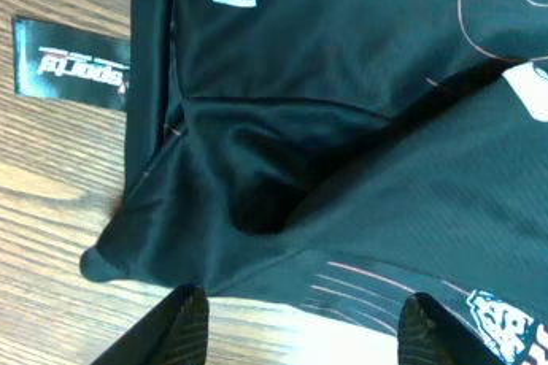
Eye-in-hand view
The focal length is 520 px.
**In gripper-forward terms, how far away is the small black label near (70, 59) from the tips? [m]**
approx. 0.112 meters

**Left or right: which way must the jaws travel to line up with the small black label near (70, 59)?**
left

